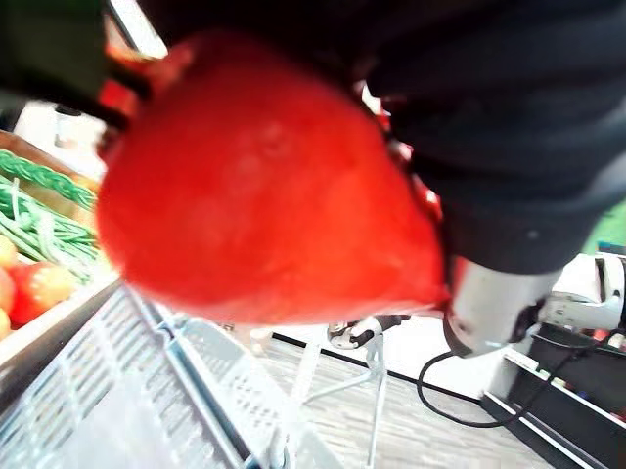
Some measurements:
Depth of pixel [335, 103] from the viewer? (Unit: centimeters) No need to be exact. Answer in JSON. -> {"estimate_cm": 6}
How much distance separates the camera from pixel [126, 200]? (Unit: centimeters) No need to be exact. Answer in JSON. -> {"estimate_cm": 6}
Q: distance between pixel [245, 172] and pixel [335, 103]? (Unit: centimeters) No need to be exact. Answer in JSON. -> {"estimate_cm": 2}
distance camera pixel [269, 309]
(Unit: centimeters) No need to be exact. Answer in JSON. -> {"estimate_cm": 7}
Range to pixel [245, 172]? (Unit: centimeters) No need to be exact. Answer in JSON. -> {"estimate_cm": 6}
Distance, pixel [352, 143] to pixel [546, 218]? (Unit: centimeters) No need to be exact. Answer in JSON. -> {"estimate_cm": 4}
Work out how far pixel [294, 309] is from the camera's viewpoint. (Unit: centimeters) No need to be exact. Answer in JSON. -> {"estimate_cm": 7}
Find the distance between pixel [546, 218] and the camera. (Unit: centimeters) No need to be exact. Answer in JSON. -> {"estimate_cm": 6}
